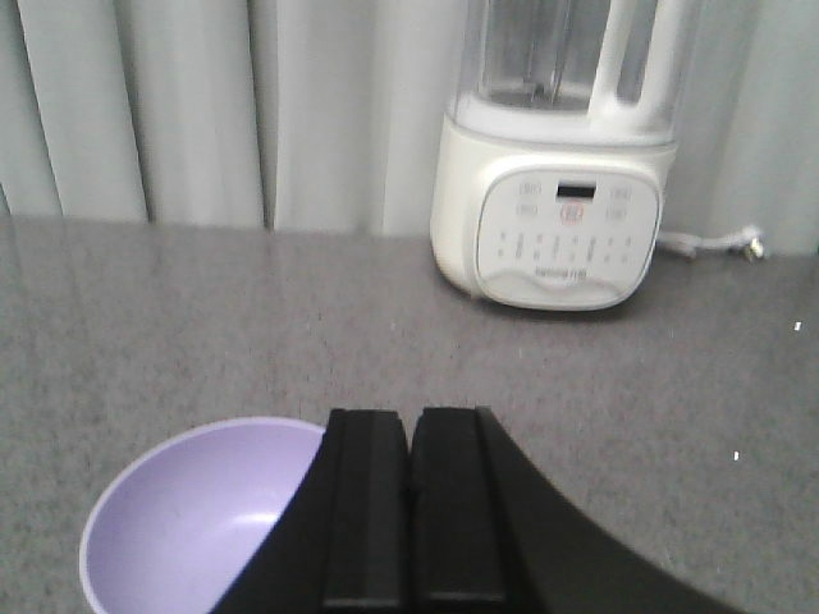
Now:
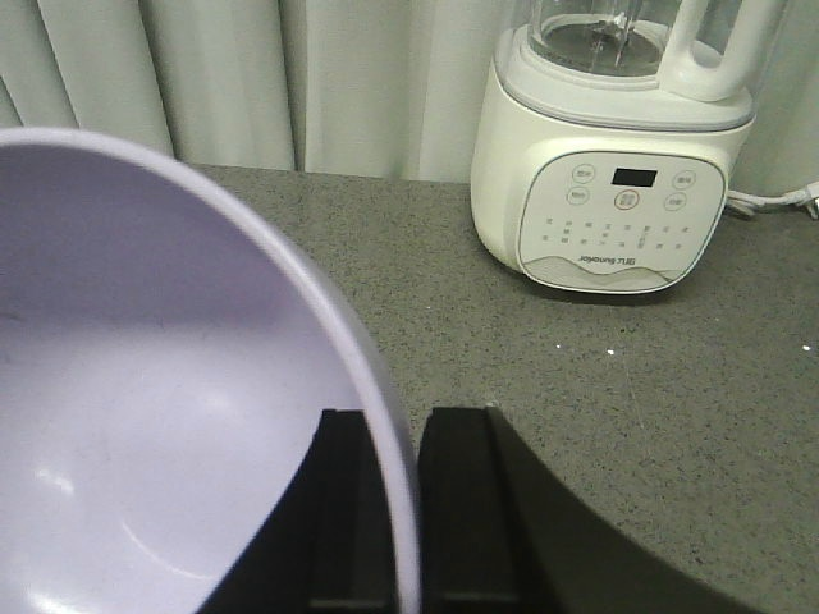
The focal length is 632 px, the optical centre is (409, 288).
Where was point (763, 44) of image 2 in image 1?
[672, 73]
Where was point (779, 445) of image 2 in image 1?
[740, 428]
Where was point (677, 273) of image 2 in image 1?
[626, 285]
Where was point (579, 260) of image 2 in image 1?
[533, 274]
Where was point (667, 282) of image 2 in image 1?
[618, 296]
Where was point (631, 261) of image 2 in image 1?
[582, 274]
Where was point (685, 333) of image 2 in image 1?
[640, 344]
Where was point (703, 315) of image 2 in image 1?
[656, 330]
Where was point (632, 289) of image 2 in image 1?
[586, 305]
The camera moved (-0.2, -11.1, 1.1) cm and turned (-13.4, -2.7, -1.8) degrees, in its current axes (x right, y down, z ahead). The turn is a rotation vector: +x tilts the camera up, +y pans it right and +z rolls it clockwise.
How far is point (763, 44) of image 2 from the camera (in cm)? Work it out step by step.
Match in image 1: (672, 73)
Lens distortion: small
Without the rotation = (672, 73) rotated by (13.4, 2.7, 1.8) degrees = (752, -107)
Disparity in y = -107 − 44 = -151 px
Pixels from centre = -107 − 288 = -395 px
Depth = (focal length × move down − pixels from centre × move ahead) / disparity = (632 × (-11.1) − (-395) × 1.1) / (-151) = (-7015.2 − (-434.5)) / (-151) = -6580.7 / (-151) = 43.6 cm
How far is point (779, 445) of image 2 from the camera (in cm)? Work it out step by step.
Match in image 1: (740, 428)
Lens distortion: small
Without the rotation = (740, 428) rotated by (13.4, 2.7, 1.8) degrees = (767, 290)
Disparity in y = 290 − 445 = -155 px
Pixels from centre = 290 − 288 = 2 px
Depth = (focal length × move down − pixels from centre × move ahead) / disparity = (632 × (-11.1) − 2 × 1.1) / (-155) = (-7015.2 − 2.2) / (-155) = -7017.4 / (-155) = 45.3 cm
